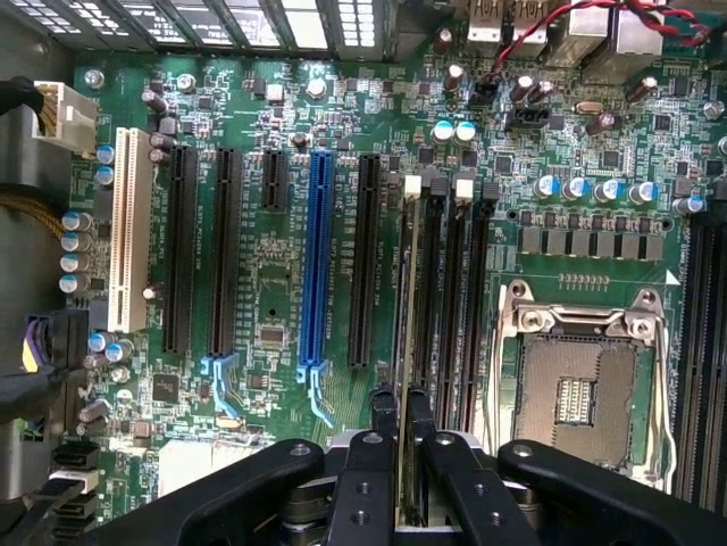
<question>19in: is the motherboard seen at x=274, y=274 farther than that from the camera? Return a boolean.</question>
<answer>False</answer>
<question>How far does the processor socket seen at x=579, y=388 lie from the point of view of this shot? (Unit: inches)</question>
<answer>8in</answer>
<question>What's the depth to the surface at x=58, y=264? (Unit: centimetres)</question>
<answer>20cm</answer>
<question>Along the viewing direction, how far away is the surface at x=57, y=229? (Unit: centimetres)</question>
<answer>20cm</answer>
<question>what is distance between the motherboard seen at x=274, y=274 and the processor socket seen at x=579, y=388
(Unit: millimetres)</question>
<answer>143mm</answer>
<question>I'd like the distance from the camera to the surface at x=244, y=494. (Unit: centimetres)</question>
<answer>9cm</answer>
